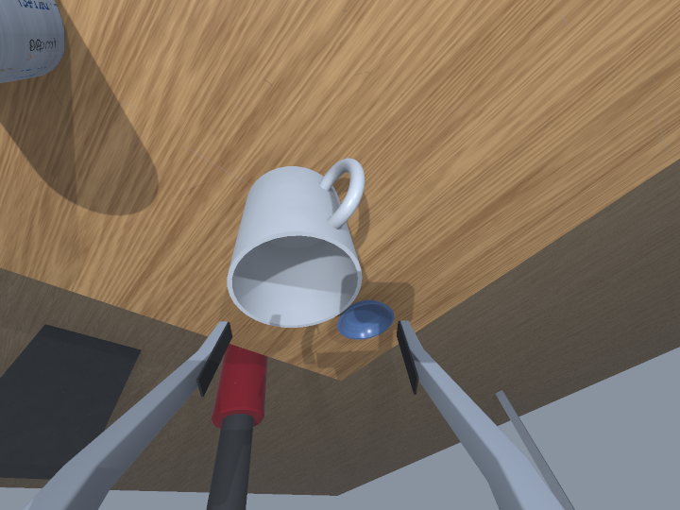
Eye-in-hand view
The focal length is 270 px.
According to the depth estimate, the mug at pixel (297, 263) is 0.3 m from the camera.
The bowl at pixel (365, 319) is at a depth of 0.4 m.
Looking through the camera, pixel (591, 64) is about 0.2 m away.
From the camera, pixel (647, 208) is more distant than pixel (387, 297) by 1.2 m.
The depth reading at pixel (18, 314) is 1.4 m.
